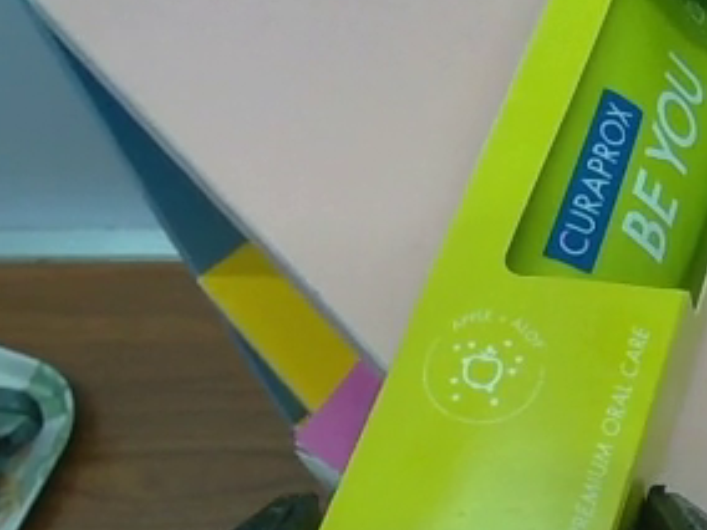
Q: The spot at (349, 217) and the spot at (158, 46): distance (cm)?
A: 6.2
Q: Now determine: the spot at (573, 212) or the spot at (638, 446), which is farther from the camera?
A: spot at (573, 212)
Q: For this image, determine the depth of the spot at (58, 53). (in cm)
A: 25.9
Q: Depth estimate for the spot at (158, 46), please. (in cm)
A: 21.7
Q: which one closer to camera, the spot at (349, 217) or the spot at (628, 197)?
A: spot at (628, 197)
